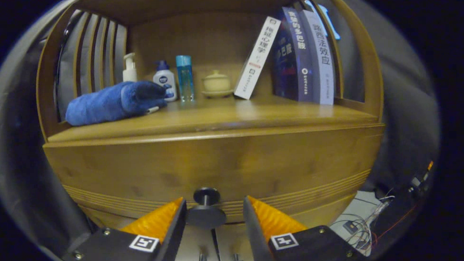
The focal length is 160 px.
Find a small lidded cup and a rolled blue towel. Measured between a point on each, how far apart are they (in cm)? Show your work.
Small lidded cup: at (217, 83), depth ~ 35.0 cm
Rolled blue towel: at (115, 102), depth ~ 18.3 cm
Offset across the image ~ 17.5 cm
Depth offset = 35.0 - 18.3 = 16.7 cm
Distance = sqrt(offset across the image**2 + depth offset**2) = sqrt(17.5**2 + 16.7**2) = 24.2 cm
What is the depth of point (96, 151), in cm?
13.8
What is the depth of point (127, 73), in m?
0.34
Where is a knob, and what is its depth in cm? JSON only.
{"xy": [206, 208], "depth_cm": 11.5}
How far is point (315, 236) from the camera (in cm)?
5.8
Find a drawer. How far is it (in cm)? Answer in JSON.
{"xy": [212, 163], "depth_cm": 14.5}
